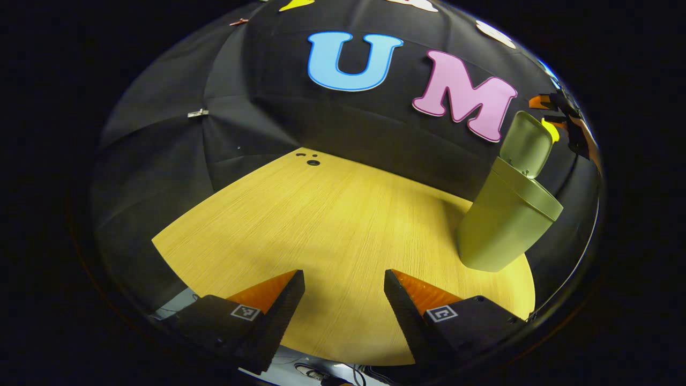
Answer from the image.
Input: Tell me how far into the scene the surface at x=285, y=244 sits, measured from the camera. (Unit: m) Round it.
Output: about 0.33 metres
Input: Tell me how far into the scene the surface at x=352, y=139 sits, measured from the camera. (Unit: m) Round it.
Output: about 0.63 metres
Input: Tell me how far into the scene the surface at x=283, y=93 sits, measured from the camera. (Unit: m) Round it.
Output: about 0.55 metres
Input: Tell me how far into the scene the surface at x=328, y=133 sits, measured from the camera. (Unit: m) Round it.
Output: about 0.65 metres
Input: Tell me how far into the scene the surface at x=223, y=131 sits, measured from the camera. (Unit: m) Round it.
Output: about 0.59 metres
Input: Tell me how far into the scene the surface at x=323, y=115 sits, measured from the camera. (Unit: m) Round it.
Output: about 0.59 metres
